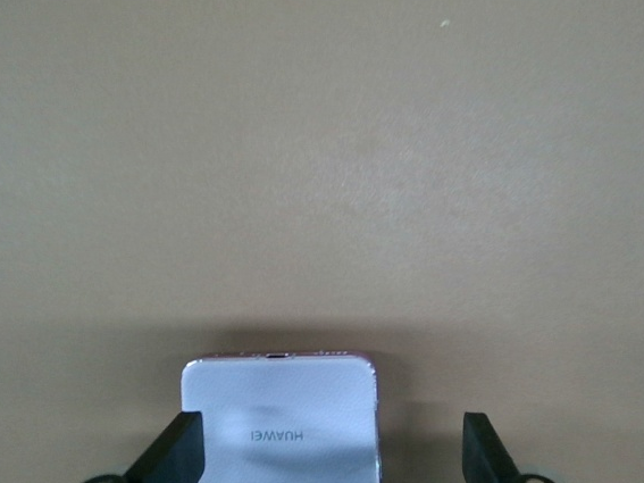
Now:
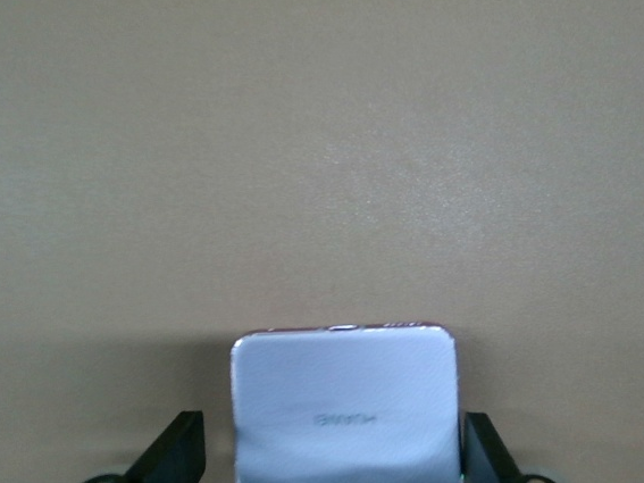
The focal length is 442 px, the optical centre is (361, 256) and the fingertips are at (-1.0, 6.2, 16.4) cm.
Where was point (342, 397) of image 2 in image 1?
[275, 416]
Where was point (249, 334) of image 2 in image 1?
[198, 358]
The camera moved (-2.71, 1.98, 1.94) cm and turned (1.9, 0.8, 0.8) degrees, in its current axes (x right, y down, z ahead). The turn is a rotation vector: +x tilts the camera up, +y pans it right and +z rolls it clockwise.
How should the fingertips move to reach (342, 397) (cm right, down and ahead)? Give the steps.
In image 1: (275, 416)
Lens distortion: small
Without the rotation = (275, 416) rotated by (-1.9, -0.8, -0.8) degrees = (270, 435)
Shift in x = 270 - 342 = -72 px
Pixels from centre = 270 - 361 = -91 px
Depth = (focal length * move right - pixels from centre * move ahead) / shift = (442 * (-2.71) - (-91) * 1.94) / (-72) = (-1197.82 - (-176.54)) / (-72) = -1021.28 / (-72) = 14.2 cm
Right of the camera = (x - centre x) * depth / focal length = (342 - 361) * 14.2 / 442 = -0.6 cm
Down from the camera = (y - centre y) * depth / focal length = (397 - 256) * 14.2 / 442 = 4.5 cm
Offset = (right, down, depth) - fingertips = (-0.6, 4.5, 14.2) - (-1.0, 6.2, 16.4) = (0.4, -1.7, -2.2) cm
Between the fingers? no
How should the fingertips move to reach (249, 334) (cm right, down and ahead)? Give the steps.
In image 1: (198, 358)
Lens distortion: small
Without the rotation = (198, 358) rotated by (-1.9, -0.8, -0.8) degrees = (191, 376)
Shift in x = 191 - 249 = -58 px
Pixels from centre = 191 - 361 = -170 px
Depth = (focal length * move right - pixels from centre * move ahead) / shift = (442 * (-2.71) - (-170) * 1.94) / (-58) = (-1197.82 - (-329.8)) / (-58) = -868.02 / (-58) = 15.0 cm
Right of the camera = (x - centre x) * depth / focal length = (249 - 361) * 15.0 / 442 = -3.8 cm
Down from the camera = (y - centre y) * depth / focal length = (334 - 256) * 15.0 / 442 = 2.6 cm
Offset = (right, down, depth) - fingertips = (-3.8, 2.6, 15.0) - (-1.0, 6.2, 16.4) = (-2.8, -3.6, -1.4) cm
Between the fingers? no
